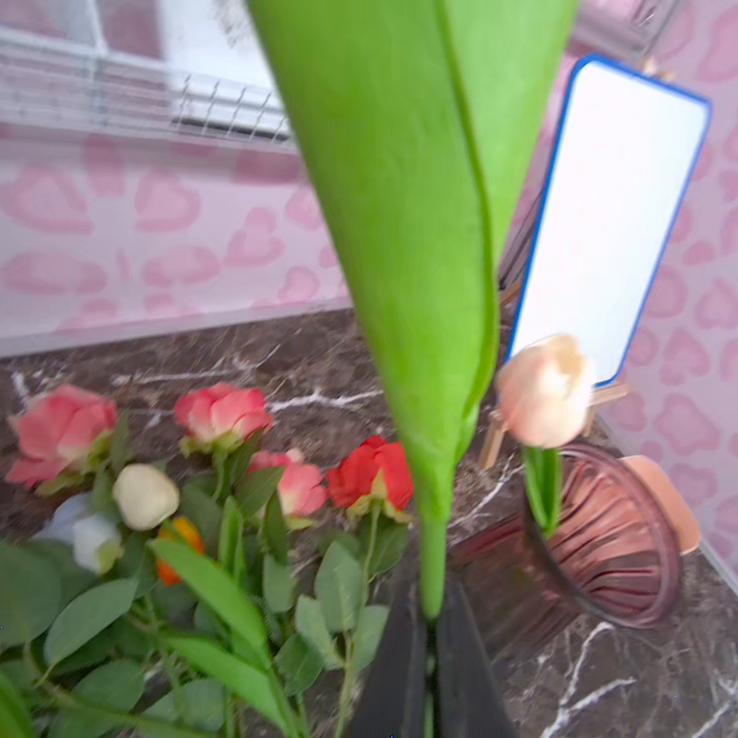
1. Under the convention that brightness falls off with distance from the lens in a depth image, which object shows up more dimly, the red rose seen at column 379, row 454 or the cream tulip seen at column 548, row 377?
The red rose
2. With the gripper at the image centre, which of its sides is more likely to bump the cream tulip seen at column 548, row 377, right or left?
Right
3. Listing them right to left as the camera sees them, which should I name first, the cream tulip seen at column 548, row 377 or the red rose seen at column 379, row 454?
The cream tulip
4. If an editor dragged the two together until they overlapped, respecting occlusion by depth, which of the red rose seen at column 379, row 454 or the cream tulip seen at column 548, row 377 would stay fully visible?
The cream tulip
